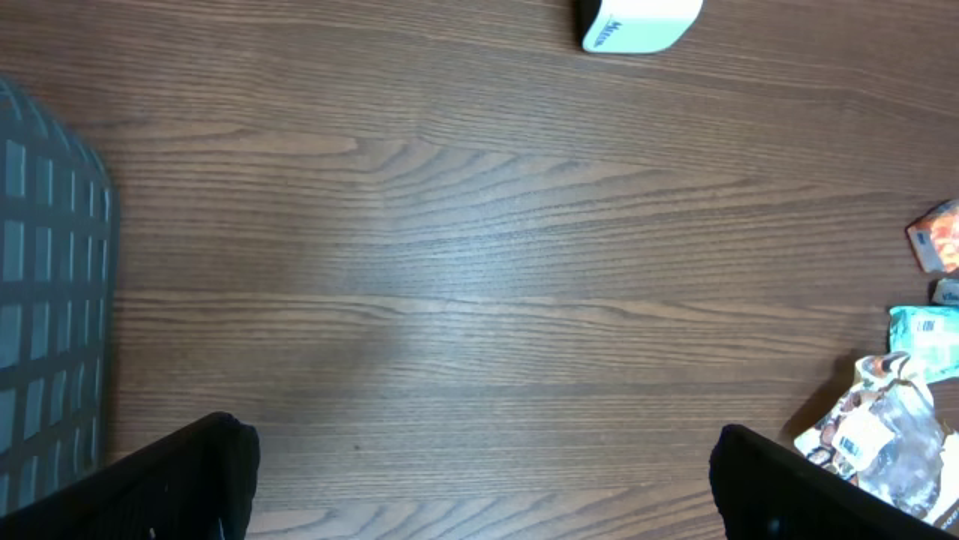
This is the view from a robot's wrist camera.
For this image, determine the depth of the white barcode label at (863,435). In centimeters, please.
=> 44.7
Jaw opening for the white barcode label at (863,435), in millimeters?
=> 43
